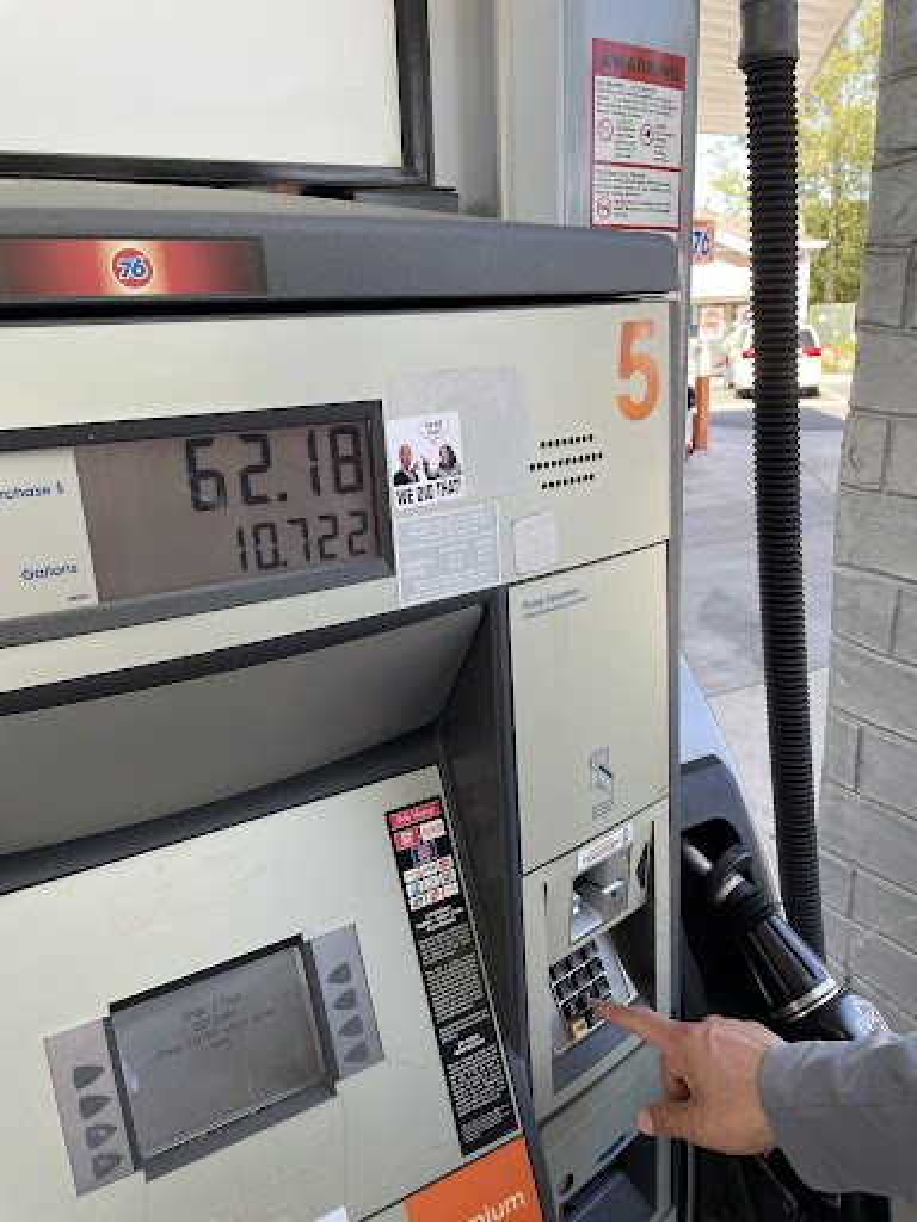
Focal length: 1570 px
### What's the minimum gripper opening that fits around the black corrugated fuel hose seen at x=777, y=459, in meters? Leave out the unit.
0.04

### What's the minimum gripper opening that fits around the safety decal on pump seen at x=454, y=974, in meters? Leave out the unit.
0.04

### Looking at this picture, how long is the safety decal on pump seen at x=454, y=974, in meters? Leave out the unit.
0.25

### Estimate the actual length of the paper notice taped to pump seen at x=636, y=137. Report lengths in meters. Leave out the unit.
0.15

### The length of the digital price display seen at x=228, y=507 is what, in meters? Leave out the unit.
0.18

